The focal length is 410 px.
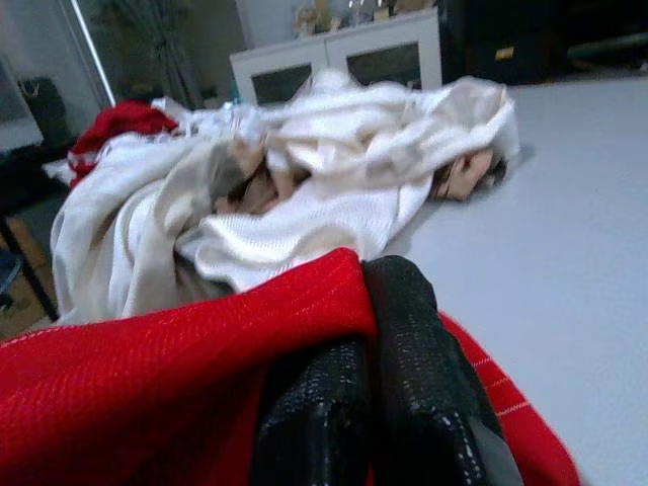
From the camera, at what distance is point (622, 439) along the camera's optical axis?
132 mm

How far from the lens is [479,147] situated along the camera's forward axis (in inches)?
12.99

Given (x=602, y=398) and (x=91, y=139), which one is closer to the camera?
(x=602, y=398)

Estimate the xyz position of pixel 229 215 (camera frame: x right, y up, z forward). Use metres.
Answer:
(-0.078, 0.020, 0.344)

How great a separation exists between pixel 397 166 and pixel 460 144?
6.8cm

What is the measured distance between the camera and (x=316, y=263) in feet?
0.273

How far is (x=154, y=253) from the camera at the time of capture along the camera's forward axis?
31.6 cm

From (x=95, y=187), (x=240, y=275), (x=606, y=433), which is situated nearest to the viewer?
(x=606, y=433)

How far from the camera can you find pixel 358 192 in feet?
1.016

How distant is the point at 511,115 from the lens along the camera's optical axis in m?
0.365

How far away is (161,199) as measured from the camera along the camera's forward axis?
1.106 ft

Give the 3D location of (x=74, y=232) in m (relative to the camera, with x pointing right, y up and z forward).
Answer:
(-0.216, 0.006, 0.352)

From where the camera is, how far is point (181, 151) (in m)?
0.442

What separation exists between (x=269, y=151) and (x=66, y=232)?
0.624 ft

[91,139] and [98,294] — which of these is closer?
[98,294]

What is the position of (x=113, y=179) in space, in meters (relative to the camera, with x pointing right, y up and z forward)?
(-0.205, 0.058, 0.398)

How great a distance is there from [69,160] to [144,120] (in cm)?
14.0

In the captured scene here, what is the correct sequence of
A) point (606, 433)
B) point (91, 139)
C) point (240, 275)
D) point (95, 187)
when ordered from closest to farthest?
point (606, 433) → point (240, 275) → point (95, 187) → point (91, 139)

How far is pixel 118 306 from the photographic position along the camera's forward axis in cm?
36.6

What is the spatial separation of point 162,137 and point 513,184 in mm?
504

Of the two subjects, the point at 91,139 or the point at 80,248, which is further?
the point at 91,139

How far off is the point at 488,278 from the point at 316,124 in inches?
7.80
